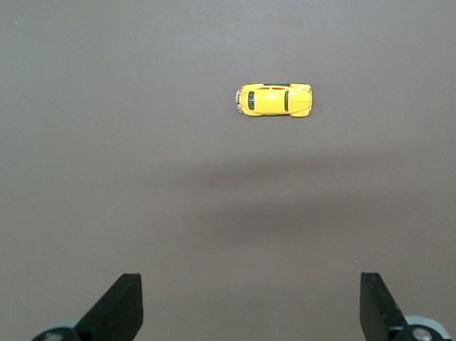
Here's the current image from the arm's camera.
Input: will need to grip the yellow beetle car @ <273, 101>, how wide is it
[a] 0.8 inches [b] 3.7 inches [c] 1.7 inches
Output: [c]
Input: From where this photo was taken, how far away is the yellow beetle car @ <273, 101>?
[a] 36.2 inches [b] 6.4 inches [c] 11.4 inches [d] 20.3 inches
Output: [d]
